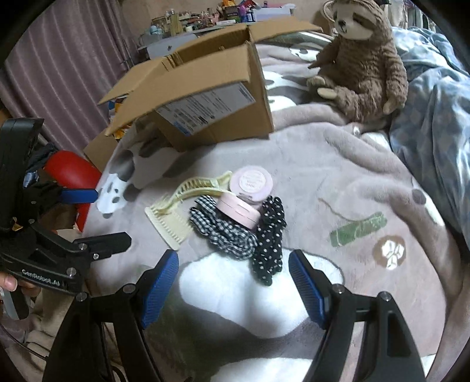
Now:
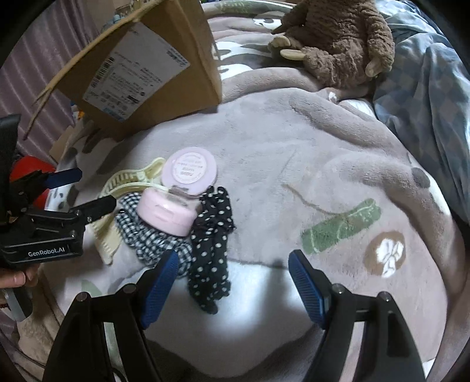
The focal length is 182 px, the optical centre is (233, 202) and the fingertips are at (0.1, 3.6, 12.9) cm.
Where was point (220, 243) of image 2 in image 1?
[278, 234]
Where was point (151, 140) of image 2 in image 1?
[217, 155]
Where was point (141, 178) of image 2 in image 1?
[215, 185]
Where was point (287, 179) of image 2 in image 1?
[321, 195]
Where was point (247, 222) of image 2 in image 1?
[294, 222]
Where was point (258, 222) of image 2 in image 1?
[302, 223]
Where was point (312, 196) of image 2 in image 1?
[338, 208]
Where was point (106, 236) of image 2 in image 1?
[174, 228]
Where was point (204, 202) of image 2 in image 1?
[267, 206]
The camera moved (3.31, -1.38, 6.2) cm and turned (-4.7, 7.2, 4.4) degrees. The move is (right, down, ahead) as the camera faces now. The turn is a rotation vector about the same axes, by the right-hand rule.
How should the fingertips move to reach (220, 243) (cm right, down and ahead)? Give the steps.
In image 1: (278, 234)
Lens distortion: small
Corrected for the turn = (278, 234) rotated by (4.7, -7.2, -4.4) degrees = (256, 216)
Parallax in x = 256 - 220 = 36 px
Pixels from centre = 256 - 233 = 23 px
Depth = (focal length * move right - pixels from centre * move ahead) / parallax = (182 * 3.31 - 23 * 6.2) / 36 = (602.42 - 142.6) / 36 = 459.82 / 36 = 12.8 cm
Right of the camera = (x - centre x) * depth / focal length = (220 - 233) * 12.8 / 182 = -0.9 cm
Down from the camera = (y - centre y) * depth / focal length = (243 - 202) * 12.8 / 182 = 2.9 cm
From the fingertips = (right, down, depth) - fingertips = (-0.9, 2.9, 12.8) - (0.1, 3.6, 12.9) = (-1.0, -0.7, -0.1) cm
Would the fingertips close on that exact spot? yes
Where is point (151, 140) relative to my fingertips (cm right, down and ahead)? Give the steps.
In image 1: (217, 155)
Lens distortion: too large to triangulate
Depth by eye ~ 19.9 cm
Right of the camera ~ -10.2 cm
Down from the camera ~ -7.8 cm
From the fingertips = (right, down, depth) - fingertips = (-10.2, -7.8, 19.9) - (0.1, 3.6, 12.9) = (-10.3, -11.4, 7.0) cm
Would the fingertips close on that exact spot? no
